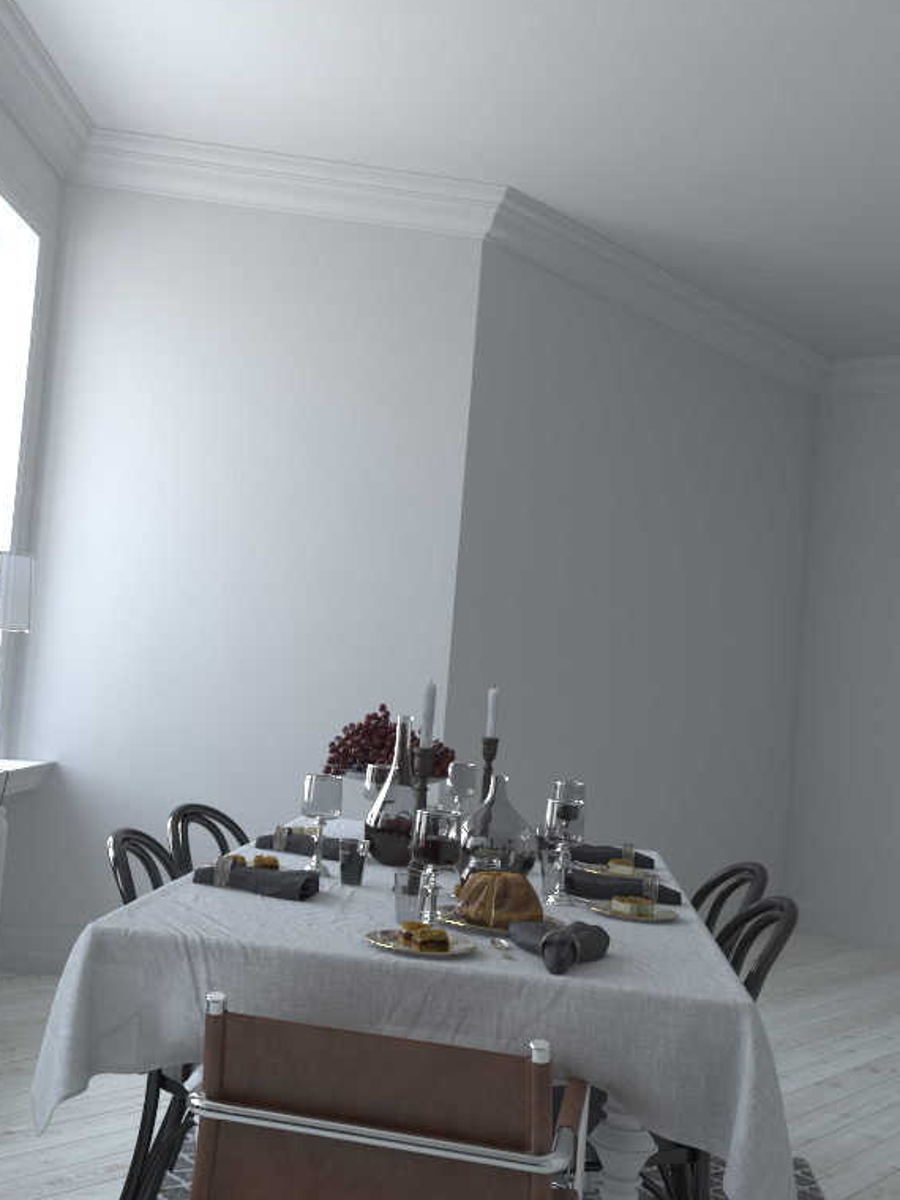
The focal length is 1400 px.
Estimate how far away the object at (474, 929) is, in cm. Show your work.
Opposite edges: (440, 910), (565, 925)
Actual size ~ 23.1 cm
Size in pixels = sqrt((565 - 440)**2 + (925 - 910)**2) = 126 px
Distance = focal length * actual size / size in pixels = 1400 * 23.1 / 126 = 256.7 cm
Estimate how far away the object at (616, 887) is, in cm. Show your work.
Opposite edges: (564, 881), (679, 891)
Actual size ~ 25.4 cm
Size in pixels = sqrt((679 - 564)**2 + (891 - 881)**2) = 115 px
Distance = focal length * actual size / size in pixels = 1400 * 25.4 / 115 = 309.2 cm
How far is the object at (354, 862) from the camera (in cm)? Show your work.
Opposite edges: (353, 838), (352, 885)
Actual size ~ 9.8 cm
Size in pixels = sqrt((353 - 352)**2 + (885 - 838)**2) = 47 px
Distance = focal length * actual size / size in pixels = 1400 * 9.8 / 47 = 291.9 cm
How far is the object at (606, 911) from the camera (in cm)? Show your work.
Opposite edges: (584, 905), (679, 915)
Actual size ~ 19.3 cm
Size in pixels = sqrt((679 - 584)**2 + (915 - 905)**2) = 96 px
Distance = focal length * actual size / size in pixels = 1400 * 19.3 / 96 = 281.5 cm
